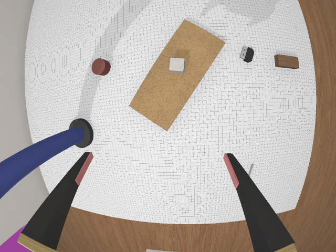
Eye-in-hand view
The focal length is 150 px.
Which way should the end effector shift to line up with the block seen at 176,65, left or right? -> right
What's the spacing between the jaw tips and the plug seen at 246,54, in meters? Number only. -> 0.336
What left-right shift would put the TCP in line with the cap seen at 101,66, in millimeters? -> 160 left
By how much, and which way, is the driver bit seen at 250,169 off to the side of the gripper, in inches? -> 9.2 right
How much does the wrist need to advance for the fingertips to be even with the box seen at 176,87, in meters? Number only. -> 0.252
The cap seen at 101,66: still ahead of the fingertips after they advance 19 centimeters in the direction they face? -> yes
